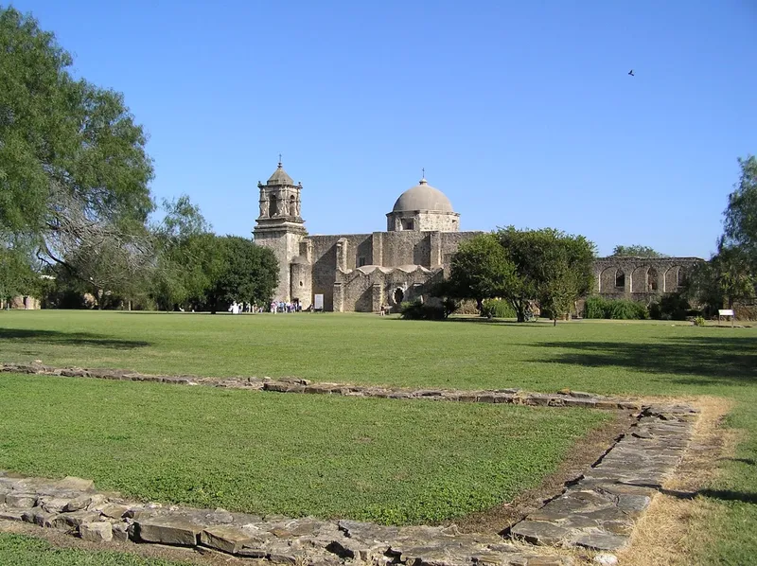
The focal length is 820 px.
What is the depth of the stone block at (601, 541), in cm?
451.6
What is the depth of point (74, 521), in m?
5.00
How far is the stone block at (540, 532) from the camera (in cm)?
462.1
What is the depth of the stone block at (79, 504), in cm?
517.2
